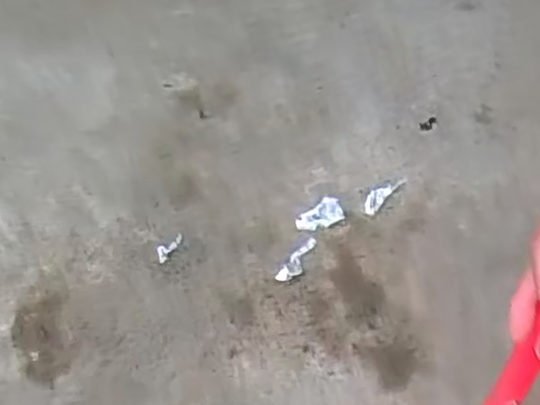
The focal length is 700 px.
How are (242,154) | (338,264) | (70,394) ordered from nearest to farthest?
1. (70,394)
2. (338,264)
3. (242,154)

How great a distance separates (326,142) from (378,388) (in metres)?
0.662

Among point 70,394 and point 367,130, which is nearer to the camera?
point 70,394

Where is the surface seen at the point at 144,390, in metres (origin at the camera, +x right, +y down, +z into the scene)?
(-0.240, 0.360, 1.362)

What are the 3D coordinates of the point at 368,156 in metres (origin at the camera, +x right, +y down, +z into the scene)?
(0.243, -0.113, 1.723)

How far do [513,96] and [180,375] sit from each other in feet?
3.657

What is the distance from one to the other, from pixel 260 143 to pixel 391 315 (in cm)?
55.7

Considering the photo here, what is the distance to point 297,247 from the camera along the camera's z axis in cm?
155.1

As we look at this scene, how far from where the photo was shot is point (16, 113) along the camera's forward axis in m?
1.920

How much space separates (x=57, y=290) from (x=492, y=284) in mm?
910

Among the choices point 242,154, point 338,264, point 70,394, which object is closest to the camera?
point 70,394

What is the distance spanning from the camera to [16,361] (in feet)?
4.638

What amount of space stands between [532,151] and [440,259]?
16.82 inches

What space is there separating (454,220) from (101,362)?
81.4 centimetres

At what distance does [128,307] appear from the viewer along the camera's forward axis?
4.827 ft

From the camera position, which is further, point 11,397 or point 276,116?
point 276,116

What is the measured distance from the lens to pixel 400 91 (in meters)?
1.863

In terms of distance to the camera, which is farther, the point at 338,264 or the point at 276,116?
the point at 276,116

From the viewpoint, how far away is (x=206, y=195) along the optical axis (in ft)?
5.331

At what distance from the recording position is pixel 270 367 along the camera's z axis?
4.480ft

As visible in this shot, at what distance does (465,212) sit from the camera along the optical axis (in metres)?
1.588

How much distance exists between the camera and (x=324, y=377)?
1.344 meters

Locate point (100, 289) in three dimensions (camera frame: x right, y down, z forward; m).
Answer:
(-0.353, 0.184, 1.502)
